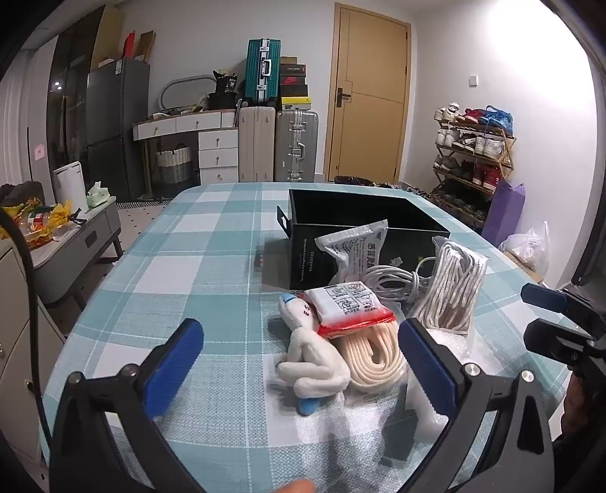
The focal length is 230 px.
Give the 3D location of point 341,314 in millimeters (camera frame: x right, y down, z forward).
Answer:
(28, 44, 160)

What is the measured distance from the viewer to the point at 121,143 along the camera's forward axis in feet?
4.689

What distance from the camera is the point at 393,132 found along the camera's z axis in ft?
7.444

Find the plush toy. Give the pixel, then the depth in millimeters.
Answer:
(314, 357), 137 millimeters

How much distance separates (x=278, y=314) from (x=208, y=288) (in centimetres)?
8.2

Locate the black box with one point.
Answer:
(362, 220)

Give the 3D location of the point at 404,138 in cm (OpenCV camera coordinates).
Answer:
(119.7, -132.0, 229.3)

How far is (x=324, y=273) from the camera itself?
22.8 centimetres

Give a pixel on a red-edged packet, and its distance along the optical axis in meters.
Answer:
[350, 309], 0.162 meters

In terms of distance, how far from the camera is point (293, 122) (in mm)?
1670

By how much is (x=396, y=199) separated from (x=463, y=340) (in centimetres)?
23.3

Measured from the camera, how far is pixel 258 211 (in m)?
0.430

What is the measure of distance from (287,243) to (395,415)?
0.257 meters

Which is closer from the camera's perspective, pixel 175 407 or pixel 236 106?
pixel 175 407

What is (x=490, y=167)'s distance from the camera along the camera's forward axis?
1079 mm

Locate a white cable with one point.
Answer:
[394, 283]

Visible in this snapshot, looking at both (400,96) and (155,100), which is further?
(400,96)

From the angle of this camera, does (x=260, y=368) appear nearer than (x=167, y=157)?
Yes

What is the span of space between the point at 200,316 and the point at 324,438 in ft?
0.490

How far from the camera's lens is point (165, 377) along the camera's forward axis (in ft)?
0.211

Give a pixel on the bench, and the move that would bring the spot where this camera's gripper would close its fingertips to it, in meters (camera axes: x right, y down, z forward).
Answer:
(212,242), offset (-0.127, -0.048, 0.185)

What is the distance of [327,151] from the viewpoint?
2.313m
